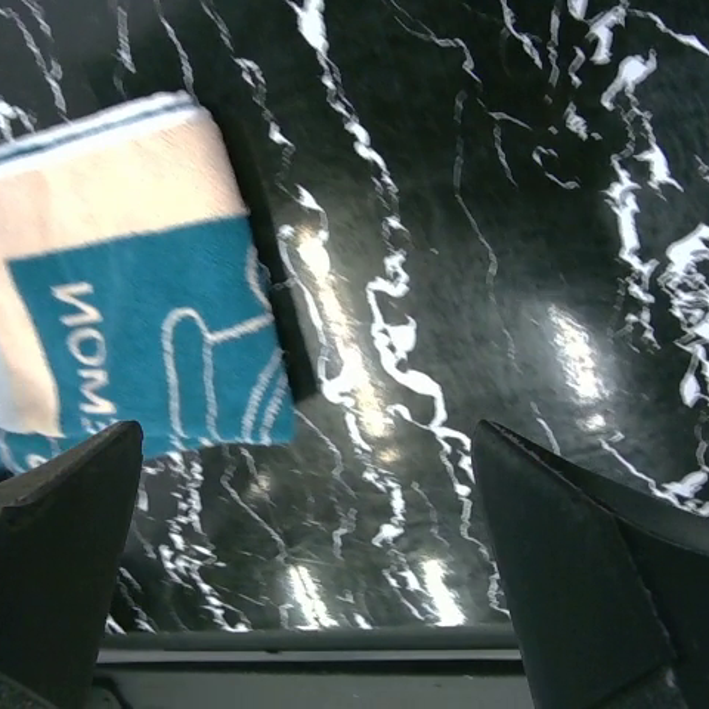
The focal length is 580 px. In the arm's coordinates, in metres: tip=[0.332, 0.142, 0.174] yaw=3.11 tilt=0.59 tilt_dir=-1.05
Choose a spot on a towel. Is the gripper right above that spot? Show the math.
Towel: pixel (107, 269)
Spot straight below the gripper: (415, 286)
Offset right in the image ≈ -0.164 m
Offset up in the image ≈ 0.004 m
Image right, in the arm's axes = (cos(yaw), sin(yaw)) = (cos(3.11), sin(3.11)) = (-1.000, 0.032)
Image up, in the arm's axes = (-sin(yaw), cos(yaw)) = (-0.032, -1.000)
Move = offset right * image right + offset up * image up = -0.164 * (-1.000, 0.032) + 0.004 * (-0.032, -1.000) = (0.164, -0.009) m
New position = tip + move = (0.332, 0.142) + (0.164, -0.009) = (0.496, 0.133) m
Length of the move = sqrt(0.164^2 + (-0.009)^2) = 0.164 m
Lined up (within 0.02 m)? 0.164 >= 0.02, so no
